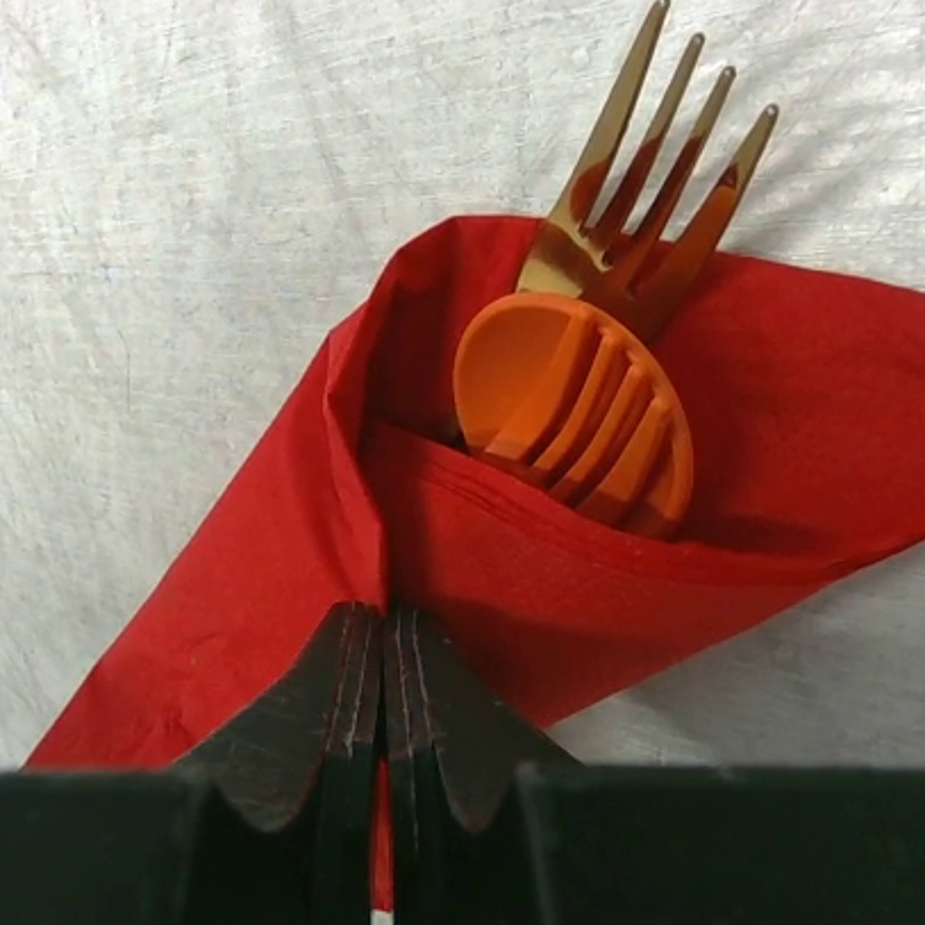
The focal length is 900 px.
**Question:** Horizontal direction for moving the napkin seen at (853, 405) to the orange spoon seen at (569, 405)? (left/right)
**Answer:** Left

**Question:** Would a person carrying the fork seen at (585, 257) over to the napkin seen at (853, 405) have to move it toward the right or the left side of the photo?
**Answer:** Right

**Question:** If someone slid the fork seen at (585, 257) over to the napkin seen at (853, 405), would it travel up or down in the frame?
**Answer:** Down

